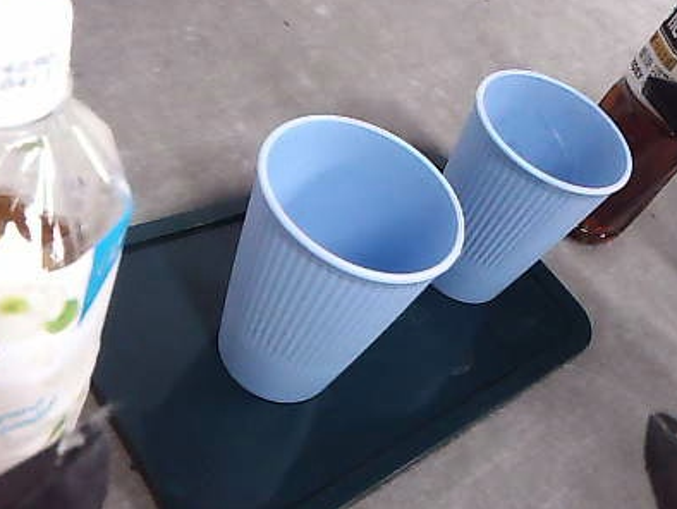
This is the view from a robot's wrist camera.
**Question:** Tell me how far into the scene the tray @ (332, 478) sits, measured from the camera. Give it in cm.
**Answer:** Estimated at 33.3 centimeters.

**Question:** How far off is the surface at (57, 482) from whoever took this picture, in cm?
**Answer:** That's 10.7 centimeters.

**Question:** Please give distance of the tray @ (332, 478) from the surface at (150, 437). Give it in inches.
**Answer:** Roughly 3.0 inches in a straight line.

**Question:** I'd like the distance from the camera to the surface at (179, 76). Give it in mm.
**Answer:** About 465 millimeters.

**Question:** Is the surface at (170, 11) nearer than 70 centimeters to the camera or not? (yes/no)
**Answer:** Yes

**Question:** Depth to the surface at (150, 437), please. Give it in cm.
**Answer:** It's roughly 31.8 centimeters from the lens.

